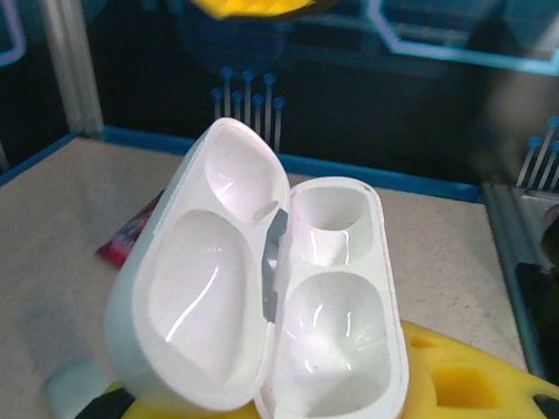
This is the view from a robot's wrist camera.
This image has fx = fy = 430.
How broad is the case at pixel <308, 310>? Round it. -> 4 cm
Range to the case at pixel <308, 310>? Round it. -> 7 cm
